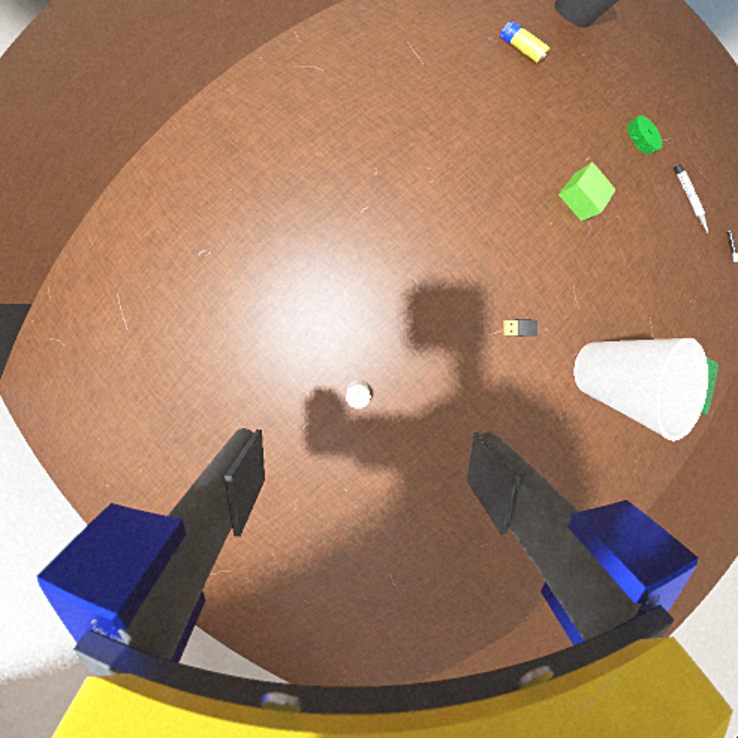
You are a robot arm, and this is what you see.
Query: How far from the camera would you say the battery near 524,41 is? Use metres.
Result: It's 0.201 metres away.
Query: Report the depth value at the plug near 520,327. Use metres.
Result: The camera is 0.254 metres from the plug near 520,327.
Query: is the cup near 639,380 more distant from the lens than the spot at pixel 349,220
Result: No.
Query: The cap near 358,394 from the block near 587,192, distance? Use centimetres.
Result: Somewhere around 25.7 centimetres.
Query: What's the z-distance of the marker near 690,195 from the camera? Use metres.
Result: The camera is 0.240 metres from the marker near 690,195.
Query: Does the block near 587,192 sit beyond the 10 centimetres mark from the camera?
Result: Yes.
